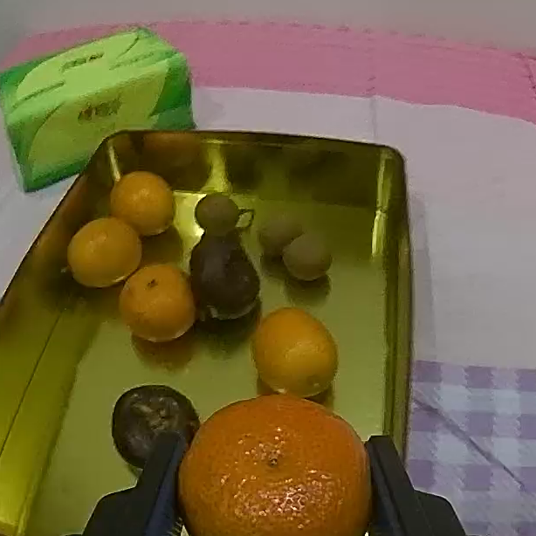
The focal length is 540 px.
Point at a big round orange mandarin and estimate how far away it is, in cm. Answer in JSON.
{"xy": [273, 495], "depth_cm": 9.2}
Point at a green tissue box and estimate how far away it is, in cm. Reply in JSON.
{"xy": [96, 106], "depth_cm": 32.8}
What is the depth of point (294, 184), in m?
0.314
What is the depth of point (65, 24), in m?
0.541
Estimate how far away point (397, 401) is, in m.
0.200
